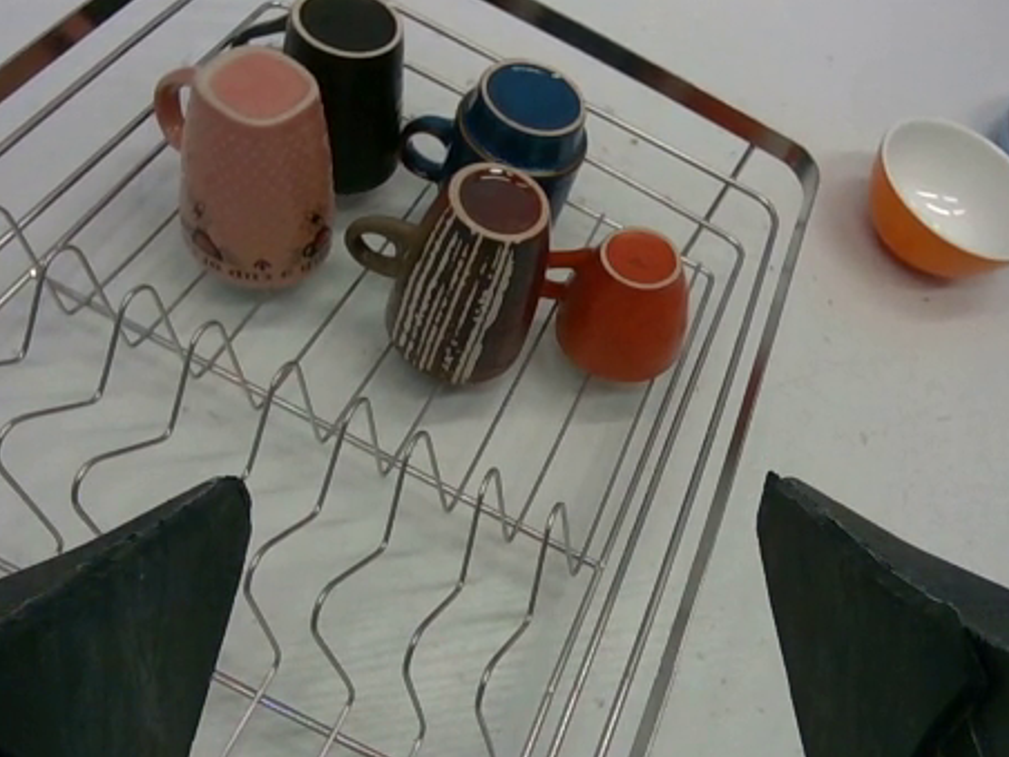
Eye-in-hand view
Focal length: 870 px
the pink mug seen at [248, 135] measured length - 100 mm
estimated width of the pink mug seen at [248, 135] - 62 mm
spatial distance the orange bowl seen at [958, 213] to the blue mug seen at [521, 119] - 352 mm
the pink mug seen at [248, 135] distance from viewpoint - 330 mm
